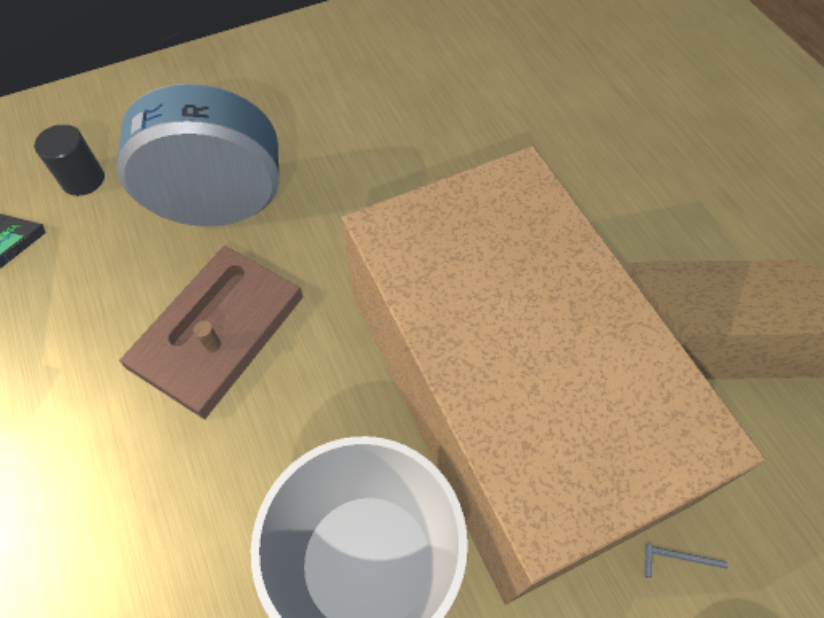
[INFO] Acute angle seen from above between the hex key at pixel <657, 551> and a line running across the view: 12 deg
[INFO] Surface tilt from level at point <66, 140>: 1 deg
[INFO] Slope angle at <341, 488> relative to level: 73 deg
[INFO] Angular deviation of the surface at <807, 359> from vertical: 0 deg
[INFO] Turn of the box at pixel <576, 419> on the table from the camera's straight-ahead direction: 25 deg
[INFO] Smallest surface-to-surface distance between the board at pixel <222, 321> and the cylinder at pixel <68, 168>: 10cm
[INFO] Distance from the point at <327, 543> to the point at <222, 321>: 13cm
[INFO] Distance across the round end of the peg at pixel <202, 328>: 1cm
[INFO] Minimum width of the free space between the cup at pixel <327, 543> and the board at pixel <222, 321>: 7cm
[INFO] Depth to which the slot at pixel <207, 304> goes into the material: 1cm
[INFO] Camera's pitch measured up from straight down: 29 deg
